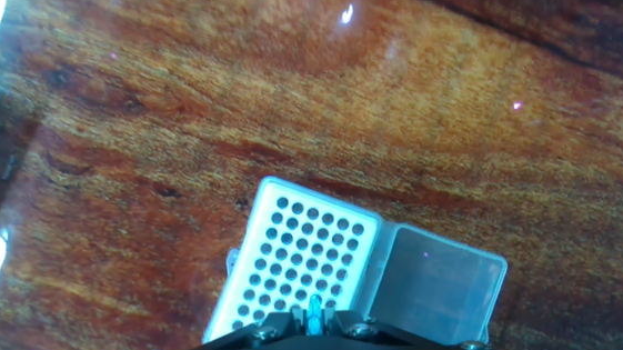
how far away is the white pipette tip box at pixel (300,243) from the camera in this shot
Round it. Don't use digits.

thirty-three centimetres

